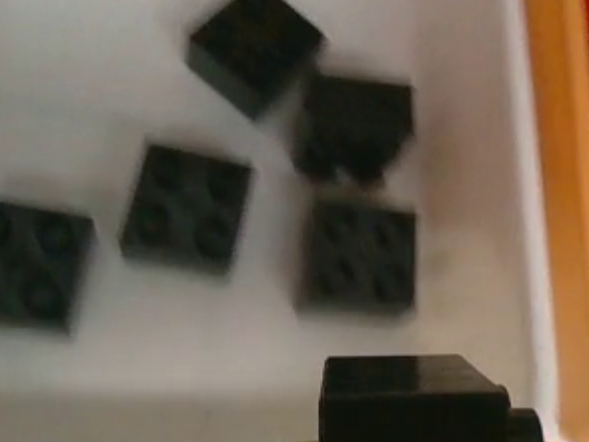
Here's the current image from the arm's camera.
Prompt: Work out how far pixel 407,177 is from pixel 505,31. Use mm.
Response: 63 millimetres

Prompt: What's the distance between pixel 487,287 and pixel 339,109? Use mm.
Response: 67 millimetres

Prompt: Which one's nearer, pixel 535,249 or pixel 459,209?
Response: pixel 535,249

